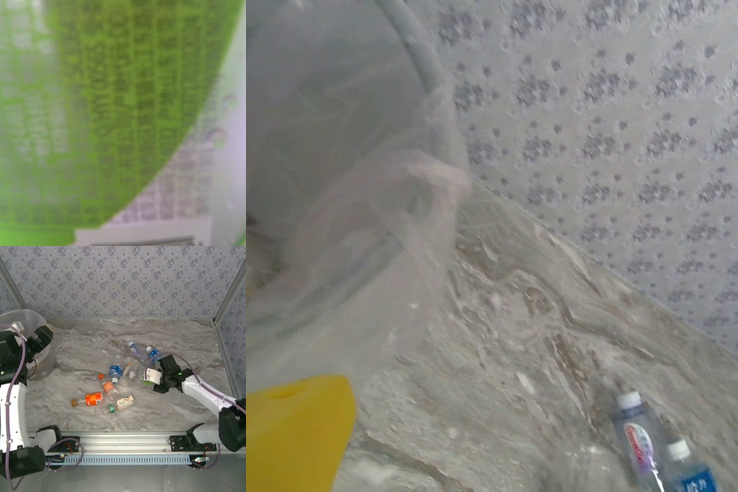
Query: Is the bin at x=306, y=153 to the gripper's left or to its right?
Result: left
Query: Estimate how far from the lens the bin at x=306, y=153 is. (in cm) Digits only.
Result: 27.7
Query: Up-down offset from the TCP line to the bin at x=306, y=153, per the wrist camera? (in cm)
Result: 1.0 up
